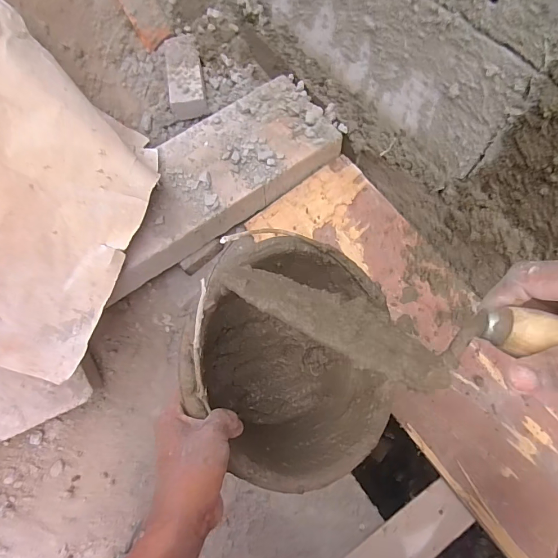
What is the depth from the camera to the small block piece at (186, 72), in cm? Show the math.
Edges: (178, 35), (191, 119)
True size parallel to the image plane ≈ 19.0 cm
Size in the image = √((191 − 178)² + (119 − 35)²) = 85 px
Focal length ≈ 370 px
Distance from the camera = focal length × true size / size in the image = 370 × 19.0 / 85 = 82.7 cm
